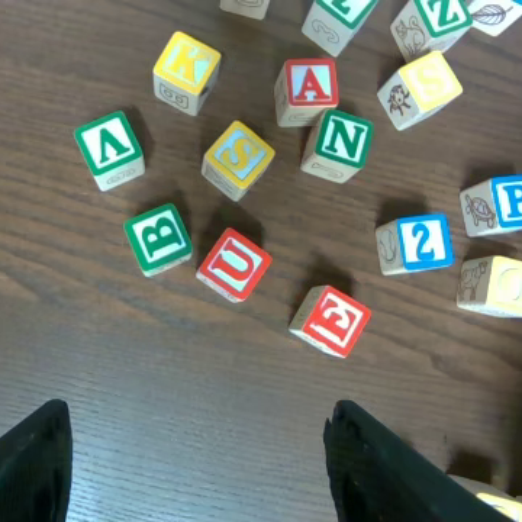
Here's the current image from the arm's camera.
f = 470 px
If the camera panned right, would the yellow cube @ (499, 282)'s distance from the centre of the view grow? no
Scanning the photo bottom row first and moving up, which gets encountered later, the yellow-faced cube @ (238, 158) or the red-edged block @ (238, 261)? the yellow-faced cube
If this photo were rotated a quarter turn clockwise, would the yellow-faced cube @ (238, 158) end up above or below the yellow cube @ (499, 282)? above
